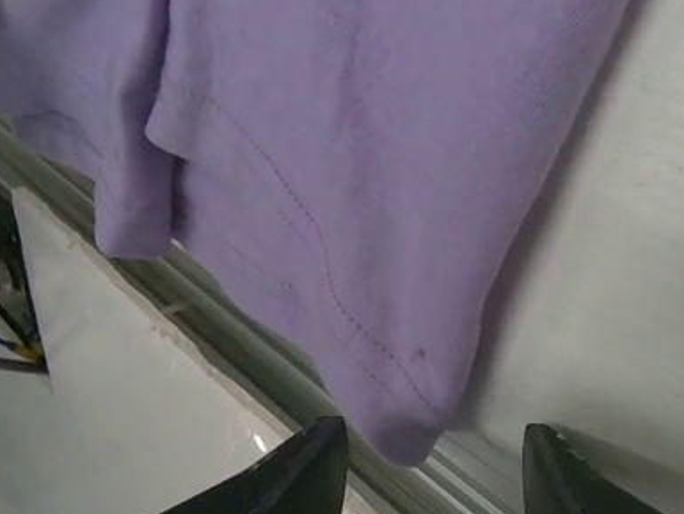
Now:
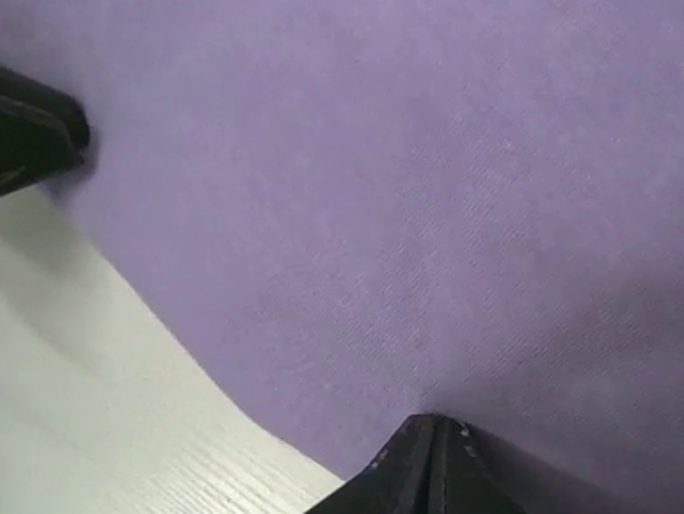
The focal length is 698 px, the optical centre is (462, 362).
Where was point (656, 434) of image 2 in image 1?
out of view
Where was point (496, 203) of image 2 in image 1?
out of view
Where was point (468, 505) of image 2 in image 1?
on the gripper
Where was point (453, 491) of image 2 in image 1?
on the gripper
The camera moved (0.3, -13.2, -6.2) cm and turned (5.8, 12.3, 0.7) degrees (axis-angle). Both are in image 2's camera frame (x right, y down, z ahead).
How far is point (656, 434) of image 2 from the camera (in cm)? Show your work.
In image 1: out of view, so can't triangulate
Depth by eye ~ 12.4 cm
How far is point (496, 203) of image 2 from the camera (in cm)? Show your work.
In image 1: out of view, so can't triangulate
Depth by eye ~ 12.9 cm
